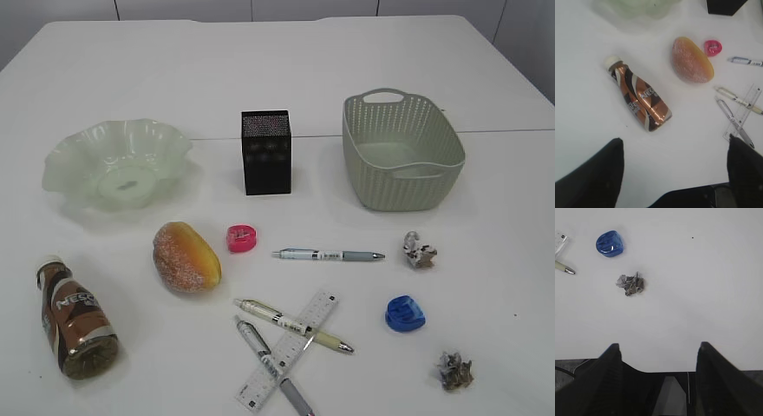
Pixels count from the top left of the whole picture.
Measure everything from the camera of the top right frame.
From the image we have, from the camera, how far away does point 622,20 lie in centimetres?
46.7

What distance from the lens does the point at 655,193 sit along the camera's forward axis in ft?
1.362

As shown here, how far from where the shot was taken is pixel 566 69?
41.9 cm

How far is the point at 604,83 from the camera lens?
1.413ft

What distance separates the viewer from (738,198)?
0.340 ft

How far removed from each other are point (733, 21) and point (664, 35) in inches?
7.75

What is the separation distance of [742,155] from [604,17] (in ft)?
1.458

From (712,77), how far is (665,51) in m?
0.121

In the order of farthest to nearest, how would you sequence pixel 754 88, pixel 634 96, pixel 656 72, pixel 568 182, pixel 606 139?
pixel 754 88 → pixel 656 72 → pixel 606 139 → pixel 634 96 → pixel 568 182

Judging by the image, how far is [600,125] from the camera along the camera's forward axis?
1.357 ft

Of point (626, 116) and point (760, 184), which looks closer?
point (760, 184)

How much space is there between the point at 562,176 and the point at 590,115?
113 millimetres

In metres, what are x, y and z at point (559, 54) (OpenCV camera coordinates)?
(-0.191, -0.095, 0.422)

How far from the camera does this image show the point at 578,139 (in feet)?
1.316

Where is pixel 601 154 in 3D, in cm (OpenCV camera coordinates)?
(-2.6, 2.3, 9.9)

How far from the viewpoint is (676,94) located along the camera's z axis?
461 mm
